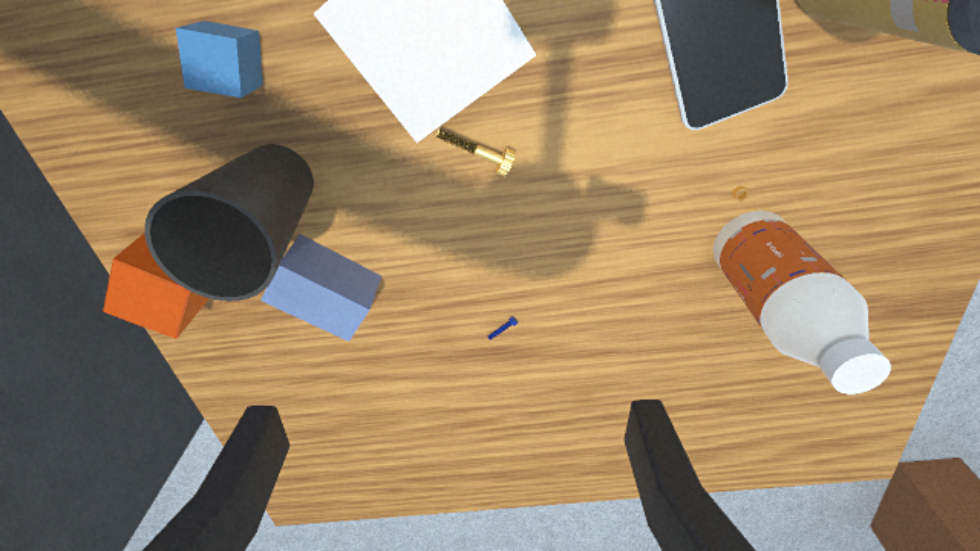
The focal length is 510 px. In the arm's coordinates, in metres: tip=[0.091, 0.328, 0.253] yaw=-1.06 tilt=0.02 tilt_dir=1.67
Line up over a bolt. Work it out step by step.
Bolt: at (481, 152)
Going straight down, the gripper lands at: (480, 135)
Gap right in the picture ≈ 0.001 m
Gap up in the picture ≈ -0.009 m
Picture right, in the arm's axes = (cos(yaw), sin(yaw)) = (cos(-1.06), sin(-1.06)) = (0.489, -0.872)
Picture up, in the arm's axes = (-sin(yaw), cos(yaw)) = (0.872, 0.489)
Move = gap right × picture right + gap up × picture up = 0.001 × (0.489, -0.872) + (-0.009) × (0.872, 0.489) = (-0.007, -0.005) m
Target = tip + move = (0.091, 0.328) + (-0.007, -0.005) = (0.084, 0.323) m
Distance to move = √((-0.007)² + (-0.005)²) = 0.009 m
Lined up already (within 0.02 m)? 0.009 < 0.02, so yes
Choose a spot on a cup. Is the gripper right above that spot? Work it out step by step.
Cup: at (221, 234)
Going straight down, the gripper lands at: (480, 135)
Gap right in the picture ≈ -0.173 m
Gap up in the picture ≈ -0.049 m
Picture right, in the arm's axes = (cos(yaw), sin(yaw)) = (cos(-1.06), sin(-1.06)) = (0.489, -0.872)
Picture up, in the arm's axes = (-sin(yaw), cos(yaw)) = (0.872, 0.489)
Move = gap right × picture right + gap up × picture up = -0.173 × (0.489, -0.872) + (-0.049) × (0.872, 0.489) = (-0.127, 0.127) m
Target = tip + move = (0.091, 0.328) + (-0.127, 0.127) = (-0.036, 0.455) m
Distance to move = √((-0.127)² + 0.127²) = 0.180 m
Lined up (within 0.02 m)? 0.180 ≥ 0.02, so no
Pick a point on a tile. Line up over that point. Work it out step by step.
Tile: at (427, 52)
Going straight down, the gripper lands at: (480, 135)
Gap right in the picture ≈ -0.032 m
Gap up in the picture ≈ 0.055 m
Picture right, in the arm's axes = (cos(yaw), sin(yaw)) = (cos(-1.06), sin(-1.06)) = (0.489, -0.872)
Picture up, in the arm's axes = (-sin(yaw), cos(yaw)) = (0.872, 0.489)
Move = gap right × picture right + gap up × picture up = -0.032 × (0.489, -0.872) + 0.055 × (0.872, 0.489) = (0.032, 0.055) m
Target = tip + move = (0.091, 0.328) + (0.032, 0.055) = (0.123, 0.383) m
Distance to move = √(0.032² + 0.055²) = 0.064 m
Lined up already (within 0.02 m)? 0.064 ≥ 0.02, so no
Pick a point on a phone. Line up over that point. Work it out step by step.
Phone: at (723, 55)
Going straight down, the gripper lands at: (480, 135)
Gap right in the picture ≈ 0.156 m
Gap up in the picture ≈ 0.051 m
Picture right, in the arm's axes = (cos(yaw), sin(yaw)) = (cos(-1.06), sin(-1.06)) = (0.489, -0.872)
Picture up, in the arm's axes = (-sin(yaw), cos(yaw)) = (0.872, 0.489)
Move = gap right × picture right + gap up × picture up = 0.156 × (0.489, -0.872) + 0.051 × (0.872, 0.489) = (0.121, -0.111) m
Target = tip + move = (0.091, 0.328) + (0.121, -0.111) = (0.212, 0.217) m
Distance to move = √(0.121² + (-0.111)²) = 0.164 m
Lined up already (within 0.02 m)? 0.164 ≥ 0.02, so no
